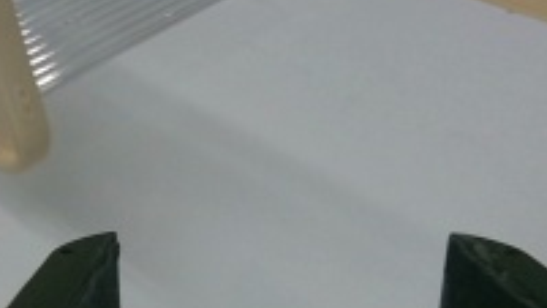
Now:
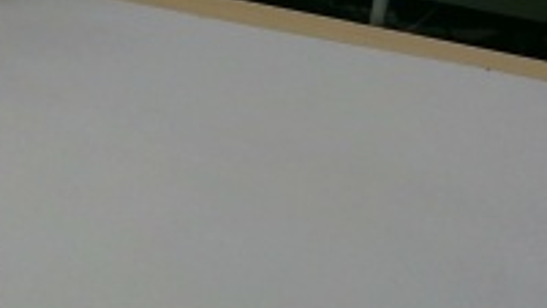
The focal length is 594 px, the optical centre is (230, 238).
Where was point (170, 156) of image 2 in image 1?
[484, 200]
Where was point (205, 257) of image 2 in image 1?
out of view
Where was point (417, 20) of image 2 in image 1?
out of view
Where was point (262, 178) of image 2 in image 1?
out of view
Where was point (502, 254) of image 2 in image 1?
out of view
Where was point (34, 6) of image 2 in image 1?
out of view
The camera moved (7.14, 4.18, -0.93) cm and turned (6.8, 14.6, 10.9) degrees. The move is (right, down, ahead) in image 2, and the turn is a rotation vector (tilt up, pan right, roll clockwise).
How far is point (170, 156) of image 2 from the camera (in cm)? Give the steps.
Match in image 1: (484, 200)
Lens distortion: small
Without the rotation = (484, 200) rotated by (-6.8, -14.6, -10.9) degrees = (315, 241)
Disparity in x = 315 − 170 = 145 px
Pixels from centre = 315 − 230 = 85 px
Depth = (focal length × move right − pixels from centre × move ahead) ÷ disparity = (594 × 7.14 − 85 × (-0.93)) ÷ 145 = (4241.16 − (-79.05)) ÷ 145 = 4320.21 ÷ 145 = 29.8 cm
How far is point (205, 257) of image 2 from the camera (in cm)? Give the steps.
Match in image 1: out of view, so can't triangulate
Depth by eye ≈ 24.1 cm
